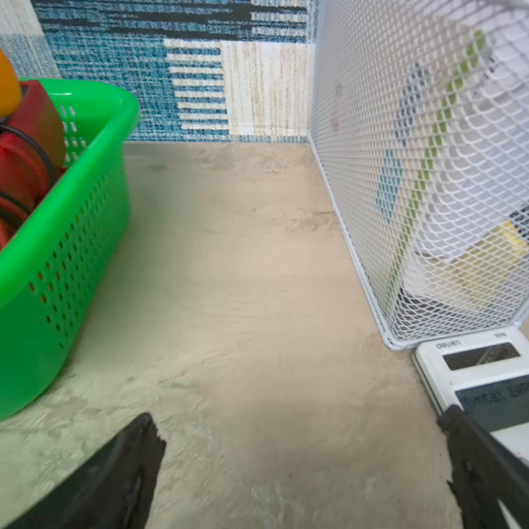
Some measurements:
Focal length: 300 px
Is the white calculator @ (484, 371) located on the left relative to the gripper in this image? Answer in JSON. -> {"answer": false}
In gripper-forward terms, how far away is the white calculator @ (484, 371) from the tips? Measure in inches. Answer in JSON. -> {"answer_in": 2.9}
